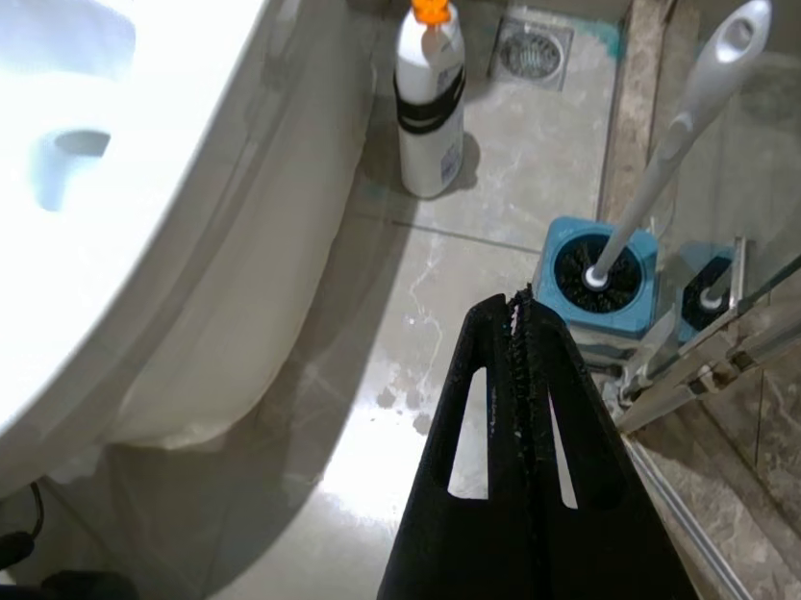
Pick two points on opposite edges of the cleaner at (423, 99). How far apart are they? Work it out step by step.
Real size ≈ 6.9 cm
Endpoints: (395, 99), (463, 99)
Size in the image = 463 - 395 = 68 px
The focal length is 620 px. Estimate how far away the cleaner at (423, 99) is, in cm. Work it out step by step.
Depth = focal length * real size / size in the image = 620 * 6.9 / 68 = 62.9 cm
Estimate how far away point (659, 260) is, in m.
0.536
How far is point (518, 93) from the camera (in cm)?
79.9
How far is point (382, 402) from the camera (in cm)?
68.0
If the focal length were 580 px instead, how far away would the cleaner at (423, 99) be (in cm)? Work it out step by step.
Depth = focal length * real size / size in the image = 580 * 6.9 / 68 = 58.9 cm
